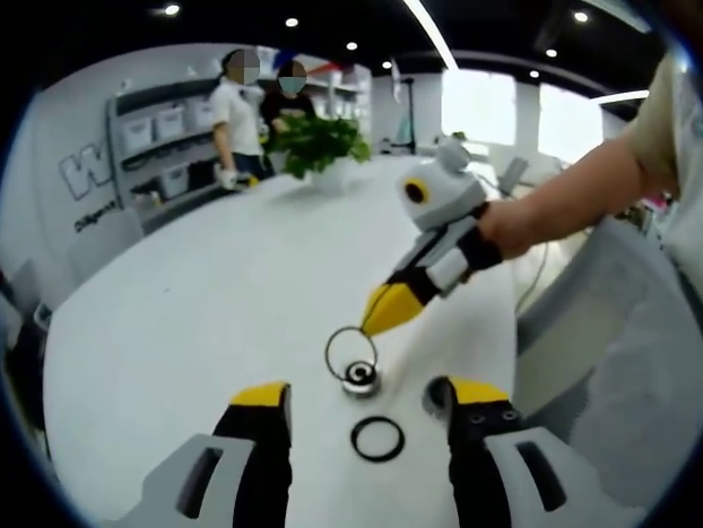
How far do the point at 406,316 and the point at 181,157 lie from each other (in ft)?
8.904

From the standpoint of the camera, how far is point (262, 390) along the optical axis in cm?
9.5

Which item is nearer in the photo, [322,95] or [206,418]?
[206,418]

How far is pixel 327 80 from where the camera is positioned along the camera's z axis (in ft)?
8.812

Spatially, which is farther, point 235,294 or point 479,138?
point 479,138

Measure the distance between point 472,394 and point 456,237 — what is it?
0.433 ft

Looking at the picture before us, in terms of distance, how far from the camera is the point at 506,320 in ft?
0.879

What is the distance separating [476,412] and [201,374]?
293mm

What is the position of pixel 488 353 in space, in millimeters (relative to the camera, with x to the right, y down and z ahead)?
(158, 102, 231)

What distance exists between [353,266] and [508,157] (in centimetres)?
511.1

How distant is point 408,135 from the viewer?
1.804 metres

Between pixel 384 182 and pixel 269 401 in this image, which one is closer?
pixel 269 401

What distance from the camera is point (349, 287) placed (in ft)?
1.181

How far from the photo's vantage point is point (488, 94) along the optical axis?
132.19 inches

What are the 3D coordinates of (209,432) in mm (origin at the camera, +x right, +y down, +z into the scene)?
(-148, 169, 168)

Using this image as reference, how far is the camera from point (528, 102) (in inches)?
117.92

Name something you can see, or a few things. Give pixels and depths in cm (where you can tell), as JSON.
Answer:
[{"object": "wheel", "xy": [357, 380], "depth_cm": 20.7}, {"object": "flat ring", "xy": [378, 439]}]

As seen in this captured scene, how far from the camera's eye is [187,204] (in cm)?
201.0
